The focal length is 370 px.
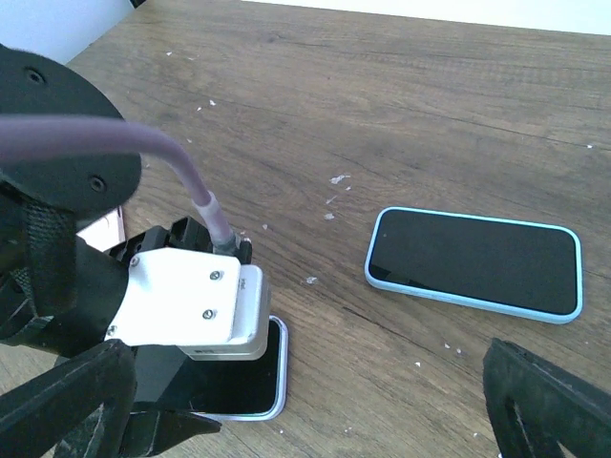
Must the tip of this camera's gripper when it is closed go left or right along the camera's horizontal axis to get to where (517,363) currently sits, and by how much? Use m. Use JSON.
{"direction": "right", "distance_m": 0.045}

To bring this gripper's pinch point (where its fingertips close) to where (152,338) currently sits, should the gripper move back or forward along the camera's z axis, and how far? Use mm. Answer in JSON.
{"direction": "forward", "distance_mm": 77}

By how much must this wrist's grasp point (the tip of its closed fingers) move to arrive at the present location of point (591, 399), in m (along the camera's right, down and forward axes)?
(0.047, -0.005, -0.032)

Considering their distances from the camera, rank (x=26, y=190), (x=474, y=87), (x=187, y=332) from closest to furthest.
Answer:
(x=26, y=190) < (x=187, y=332) < (x=474, y=87)

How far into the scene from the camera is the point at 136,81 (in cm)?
58.1

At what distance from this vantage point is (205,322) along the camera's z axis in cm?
16.8

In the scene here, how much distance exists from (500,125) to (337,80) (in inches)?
7.86

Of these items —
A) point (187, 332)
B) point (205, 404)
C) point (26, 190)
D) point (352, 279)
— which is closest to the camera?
point (26, 190)

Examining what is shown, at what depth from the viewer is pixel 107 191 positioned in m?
0.124

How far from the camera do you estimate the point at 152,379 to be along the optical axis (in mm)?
294

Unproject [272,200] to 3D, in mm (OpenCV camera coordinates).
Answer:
(-32, -29, 381)

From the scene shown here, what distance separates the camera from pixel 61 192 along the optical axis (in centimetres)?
11.0

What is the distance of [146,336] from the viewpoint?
0.174 meters

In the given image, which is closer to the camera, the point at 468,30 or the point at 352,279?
the point at 352,279

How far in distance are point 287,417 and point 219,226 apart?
16.6 centimetres

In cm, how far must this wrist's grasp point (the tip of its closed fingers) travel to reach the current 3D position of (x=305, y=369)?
20.0

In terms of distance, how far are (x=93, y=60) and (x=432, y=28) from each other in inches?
22.60

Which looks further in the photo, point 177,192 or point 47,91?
point 177,192

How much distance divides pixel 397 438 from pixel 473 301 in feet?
0.355

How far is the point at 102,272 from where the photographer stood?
7.34 inches

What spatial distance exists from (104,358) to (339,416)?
21.7cm

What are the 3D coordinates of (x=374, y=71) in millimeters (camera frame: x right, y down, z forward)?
(87, -195, 457)

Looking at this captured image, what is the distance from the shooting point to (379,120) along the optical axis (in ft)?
1.336

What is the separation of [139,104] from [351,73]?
1.018 ft

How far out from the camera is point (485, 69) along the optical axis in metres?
0.413

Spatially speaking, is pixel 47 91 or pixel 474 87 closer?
pixel 47 91

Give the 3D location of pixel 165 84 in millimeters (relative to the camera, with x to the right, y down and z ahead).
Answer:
(-207, -217, 555)
